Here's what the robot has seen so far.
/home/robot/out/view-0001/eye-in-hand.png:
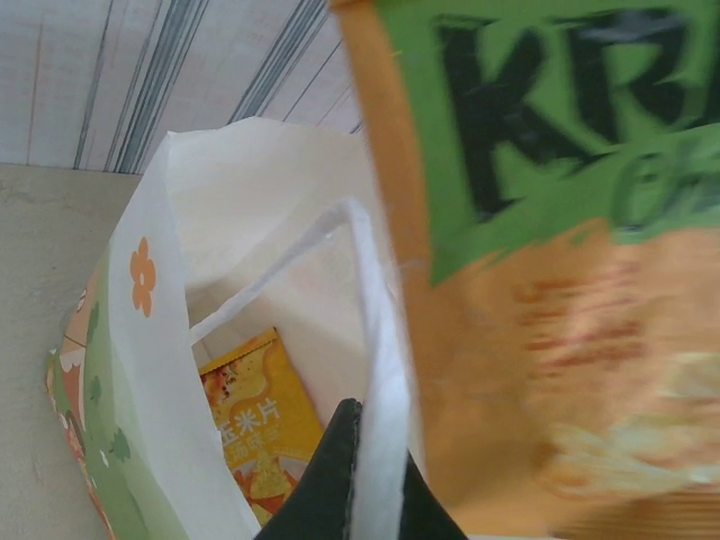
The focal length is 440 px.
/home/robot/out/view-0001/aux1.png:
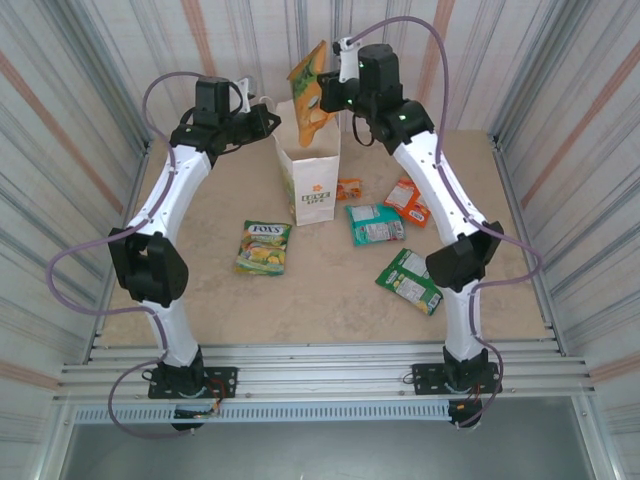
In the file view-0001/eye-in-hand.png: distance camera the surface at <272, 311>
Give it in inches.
~12.8 inches.
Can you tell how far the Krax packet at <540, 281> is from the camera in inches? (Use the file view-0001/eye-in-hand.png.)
~4.5 inches.
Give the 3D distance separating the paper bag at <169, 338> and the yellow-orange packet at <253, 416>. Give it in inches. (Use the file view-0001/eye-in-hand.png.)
~7.9 inches.
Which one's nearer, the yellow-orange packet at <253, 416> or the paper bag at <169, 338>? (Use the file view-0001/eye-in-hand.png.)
The paper bag.
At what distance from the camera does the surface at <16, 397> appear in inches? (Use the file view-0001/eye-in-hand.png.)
~11.8 inches.
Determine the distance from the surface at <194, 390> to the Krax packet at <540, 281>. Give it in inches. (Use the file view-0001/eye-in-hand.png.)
~4.1 inches.
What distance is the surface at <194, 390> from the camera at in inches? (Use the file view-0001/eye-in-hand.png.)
~5.1 inches.
